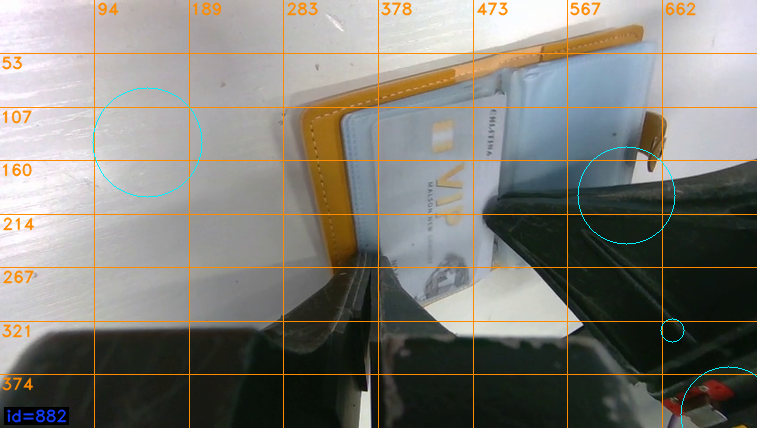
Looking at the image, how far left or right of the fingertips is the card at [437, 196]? 0.026 metres to the right
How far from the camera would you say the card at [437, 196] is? 0.151 metres
